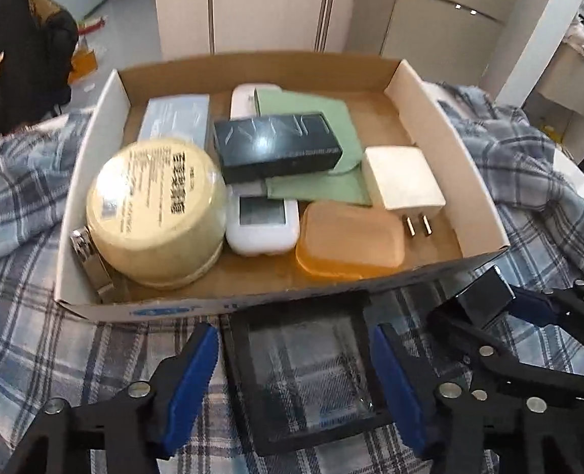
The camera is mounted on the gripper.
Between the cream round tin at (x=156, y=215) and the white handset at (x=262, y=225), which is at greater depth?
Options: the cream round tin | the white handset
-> the white handset
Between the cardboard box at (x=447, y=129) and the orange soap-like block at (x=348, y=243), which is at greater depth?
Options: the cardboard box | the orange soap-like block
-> the cardboard box
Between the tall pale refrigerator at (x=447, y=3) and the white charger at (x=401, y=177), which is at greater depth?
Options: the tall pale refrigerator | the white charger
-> the tall pale refrigerator
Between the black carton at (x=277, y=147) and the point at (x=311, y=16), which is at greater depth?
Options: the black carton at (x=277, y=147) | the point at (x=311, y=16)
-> the point at (x=311, y=16)
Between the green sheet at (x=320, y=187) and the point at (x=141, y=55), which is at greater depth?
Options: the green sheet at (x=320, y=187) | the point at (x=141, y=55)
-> the point at (x=141, y=55)
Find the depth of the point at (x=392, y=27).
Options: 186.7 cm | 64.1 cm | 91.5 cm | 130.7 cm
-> 91.5 cm
